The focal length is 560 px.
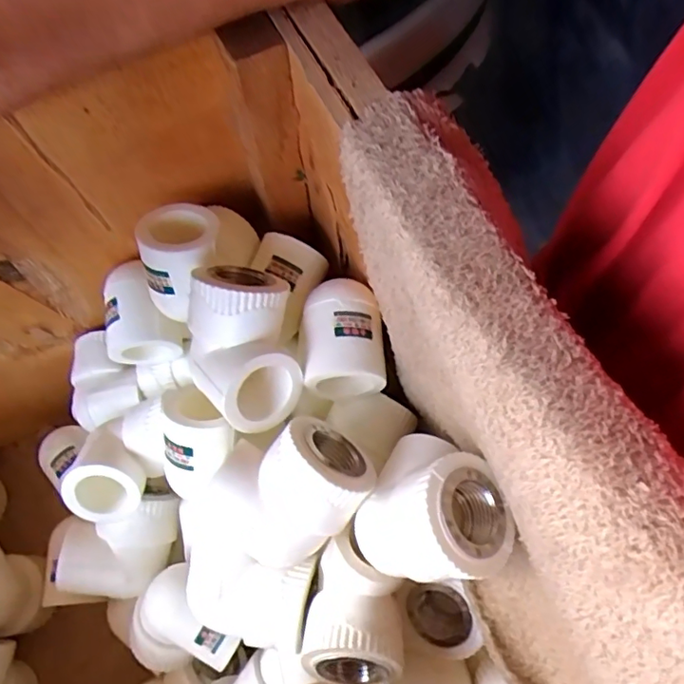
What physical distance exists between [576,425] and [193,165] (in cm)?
20.3

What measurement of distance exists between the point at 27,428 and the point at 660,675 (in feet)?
1.311

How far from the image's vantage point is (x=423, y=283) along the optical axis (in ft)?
0.536

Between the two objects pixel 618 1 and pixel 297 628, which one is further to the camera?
pixel 618 1

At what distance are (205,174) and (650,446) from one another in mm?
219

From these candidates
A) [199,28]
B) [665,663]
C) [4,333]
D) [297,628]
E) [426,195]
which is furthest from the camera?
[4,333]

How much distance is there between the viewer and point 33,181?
0.225 metres

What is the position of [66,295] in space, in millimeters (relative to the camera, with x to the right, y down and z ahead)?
(-147, -24, 299)

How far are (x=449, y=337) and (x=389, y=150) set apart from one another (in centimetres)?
6.3

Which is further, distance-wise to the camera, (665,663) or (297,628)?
(297,628)

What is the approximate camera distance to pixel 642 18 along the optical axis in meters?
0.728

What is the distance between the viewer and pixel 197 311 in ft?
0.732

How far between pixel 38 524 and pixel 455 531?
0.347 metres

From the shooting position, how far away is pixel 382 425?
25.0 centimetres

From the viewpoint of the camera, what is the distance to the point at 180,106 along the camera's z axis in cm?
22.9

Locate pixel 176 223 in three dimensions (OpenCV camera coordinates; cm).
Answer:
(-7.5, -5.3, 25.3)

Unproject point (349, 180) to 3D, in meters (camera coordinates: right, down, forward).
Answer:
(0.002, -0.053, 0.185)

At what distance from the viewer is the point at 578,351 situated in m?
0.150

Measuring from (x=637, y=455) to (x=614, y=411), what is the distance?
12 millimetres

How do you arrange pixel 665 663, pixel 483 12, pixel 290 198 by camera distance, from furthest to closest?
pixel 483 12 → pixel 290 198 → pixel 665 663

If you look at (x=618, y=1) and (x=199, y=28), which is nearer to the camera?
(x=199, y=28)

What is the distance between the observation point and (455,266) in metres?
0.160

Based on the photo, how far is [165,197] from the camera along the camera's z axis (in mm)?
268
